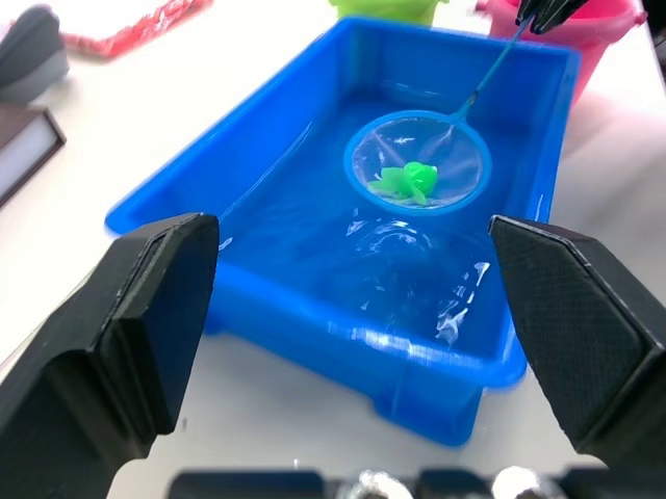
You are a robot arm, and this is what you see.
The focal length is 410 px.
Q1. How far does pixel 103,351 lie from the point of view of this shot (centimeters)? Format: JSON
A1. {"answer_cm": 5.4}

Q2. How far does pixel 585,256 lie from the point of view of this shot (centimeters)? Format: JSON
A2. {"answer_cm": 6.8}

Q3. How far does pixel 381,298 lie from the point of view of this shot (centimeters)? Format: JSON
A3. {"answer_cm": 24.3}

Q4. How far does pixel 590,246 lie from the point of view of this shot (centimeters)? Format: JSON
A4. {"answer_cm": 7.0}

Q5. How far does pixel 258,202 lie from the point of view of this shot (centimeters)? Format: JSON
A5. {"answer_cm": 29.8}

